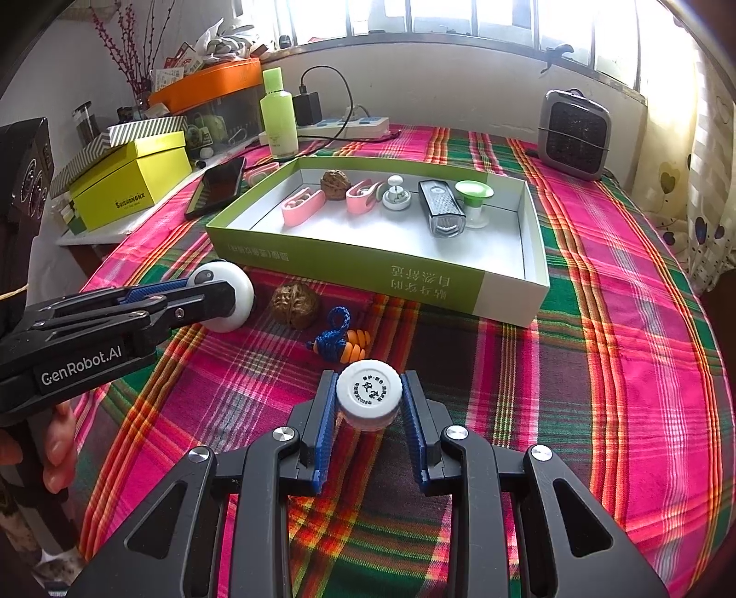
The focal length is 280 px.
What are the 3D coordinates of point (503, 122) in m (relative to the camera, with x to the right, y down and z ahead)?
(0.302, -0.408, 0.466)

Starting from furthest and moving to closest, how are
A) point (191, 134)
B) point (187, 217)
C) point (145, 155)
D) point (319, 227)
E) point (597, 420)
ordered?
point (191, 134)
point (145, 155)
point (187, 217)
point (319, 227)
point (597, 420)

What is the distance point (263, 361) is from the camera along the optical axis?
0.153 metres

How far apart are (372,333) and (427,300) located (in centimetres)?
3.8

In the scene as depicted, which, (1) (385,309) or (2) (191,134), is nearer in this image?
(1) (385,309)

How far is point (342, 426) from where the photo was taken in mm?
125

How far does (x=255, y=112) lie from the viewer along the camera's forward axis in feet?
1.799

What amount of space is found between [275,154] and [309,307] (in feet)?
1.172

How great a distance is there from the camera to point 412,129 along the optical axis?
0.455m

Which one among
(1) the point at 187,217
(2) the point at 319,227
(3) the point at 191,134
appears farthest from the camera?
(3) the point at 191,134

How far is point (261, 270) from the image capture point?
20.4cm

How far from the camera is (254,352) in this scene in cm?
15.7

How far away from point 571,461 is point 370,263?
15.4 cm

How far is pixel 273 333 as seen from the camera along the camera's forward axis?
0.543 ft

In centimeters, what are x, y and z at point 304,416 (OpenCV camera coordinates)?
(-2.0, 3.6, 8.8)

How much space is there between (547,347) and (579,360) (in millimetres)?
24

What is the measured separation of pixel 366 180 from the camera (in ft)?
0.833

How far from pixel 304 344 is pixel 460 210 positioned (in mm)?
148

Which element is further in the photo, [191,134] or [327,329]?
[191,134]

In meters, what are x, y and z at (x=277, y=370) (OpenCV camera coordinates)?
(-0.049, 0.034, 0.148)

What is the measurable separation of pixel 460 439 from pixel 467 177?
23.2 cm

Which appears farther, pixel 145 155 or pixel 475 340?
pixel 145 155

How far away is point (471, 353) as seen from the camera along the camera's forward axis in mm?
145
